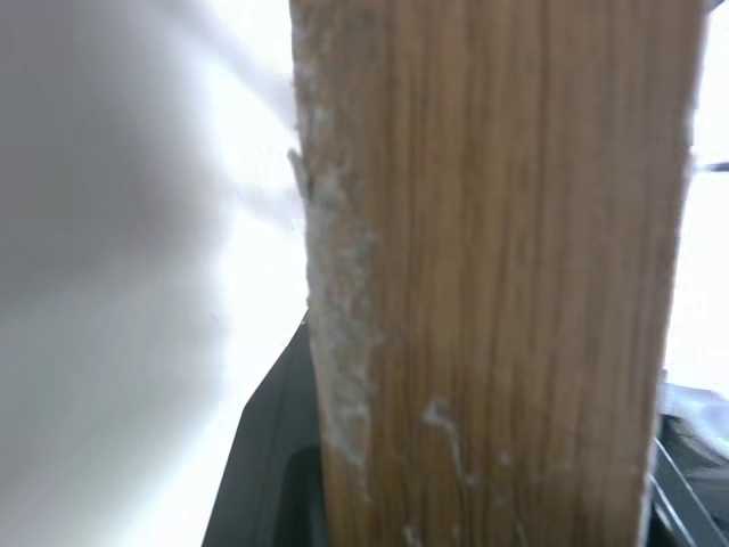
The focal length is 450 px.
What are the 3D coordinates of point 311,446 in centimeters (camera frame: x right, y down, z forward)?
(-0.7, 2.3, 6.0)

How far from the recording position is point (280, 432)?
63 millimetres

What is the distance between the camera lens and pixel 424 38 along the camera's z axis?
44mm

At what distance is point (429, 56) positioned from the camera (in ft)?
0.148

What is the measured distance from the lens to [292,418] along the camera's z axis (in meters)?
0.064

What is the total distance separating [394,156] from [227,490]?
48 mm

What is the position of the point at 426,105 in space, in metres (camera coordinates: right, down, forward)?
(0.006, -0.018, 0.047)

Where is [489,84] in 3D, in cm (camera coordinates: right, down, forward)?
(1.3, -1.9, 4.5)

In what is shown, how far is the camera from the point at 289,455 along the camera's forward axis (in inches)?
2.34

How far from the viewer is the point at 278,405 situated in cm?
6.7

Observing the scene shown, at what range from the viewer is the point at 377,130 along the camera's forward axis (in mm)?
48

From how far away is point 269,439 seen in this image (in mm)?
63

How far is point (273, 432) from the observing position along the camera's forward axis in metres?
0.063
